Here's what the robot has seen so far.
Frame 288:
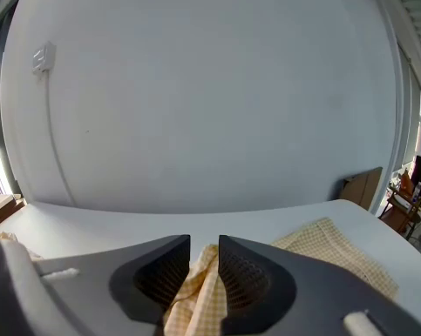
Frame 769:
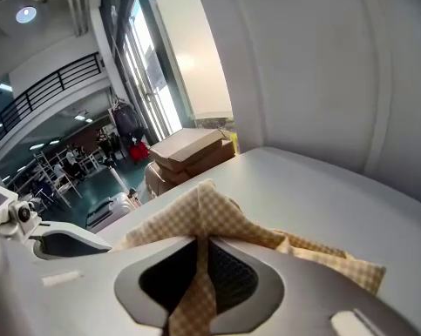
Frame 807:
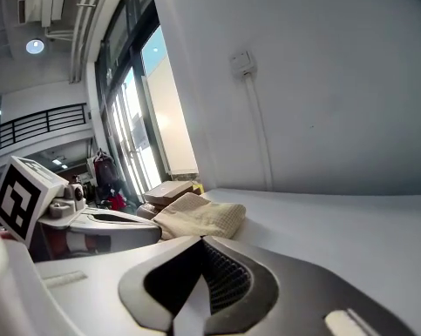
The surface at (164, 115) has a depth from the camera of 1345 millimeters.
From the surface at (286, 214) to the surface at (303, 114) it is 325 millimeters.
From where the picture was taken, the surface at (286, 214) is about 313 millimeters away.
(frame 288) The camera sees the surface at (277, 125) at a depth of 329 millimeters.
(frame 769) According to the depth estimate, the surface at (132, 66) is 1532 millimeters from the camera.
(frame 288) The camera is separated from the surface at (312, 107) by 326 millimeters.
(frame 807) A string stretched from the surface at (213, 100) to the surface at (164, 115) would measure 967 millimeters.
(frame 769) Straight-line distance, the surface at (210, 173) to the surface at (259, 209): 158 millimeters.
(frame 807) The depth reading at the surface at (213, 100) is 572 millimeters.
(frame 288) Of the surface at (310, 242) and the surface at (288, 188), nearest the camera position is the surface at (310, 242).
